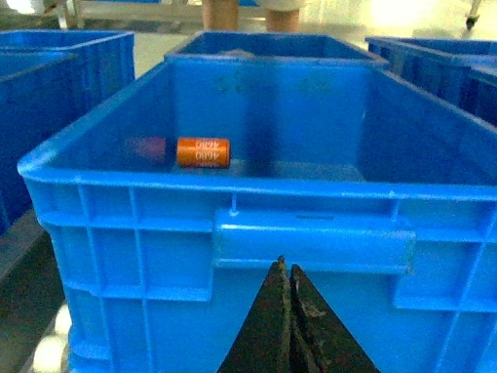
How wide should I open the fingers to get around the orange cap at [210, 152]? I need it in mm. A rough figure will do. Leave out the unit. 42
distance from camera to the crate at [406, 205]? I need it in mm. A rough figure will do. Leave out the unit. 201
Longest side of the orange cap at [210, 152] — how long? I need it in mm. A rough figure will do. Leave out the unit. 75
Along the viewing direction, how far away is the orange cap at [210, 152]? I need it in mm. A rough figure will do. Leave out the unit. 554
